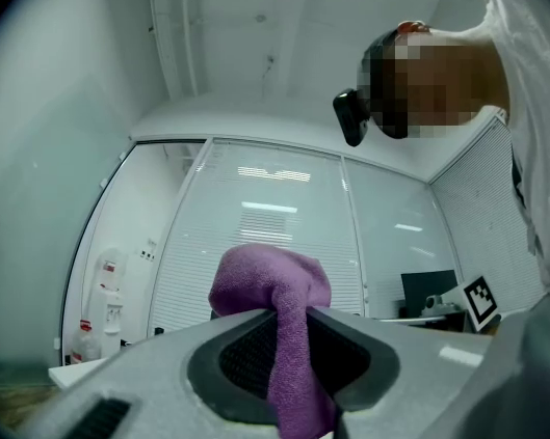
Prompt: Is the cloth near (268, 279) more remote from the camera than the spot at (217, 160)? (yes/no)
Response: no

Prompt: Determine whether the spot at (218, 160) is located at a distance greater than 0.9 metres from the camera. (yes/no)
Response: yes

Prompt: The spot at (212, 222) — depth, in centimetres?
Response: 97

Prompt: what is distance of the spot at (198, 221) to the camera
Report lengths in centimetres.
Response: 96

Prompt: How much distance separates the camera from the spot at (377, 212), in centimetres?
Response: 112

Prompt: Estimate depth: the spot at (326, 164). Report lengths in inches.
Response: 53

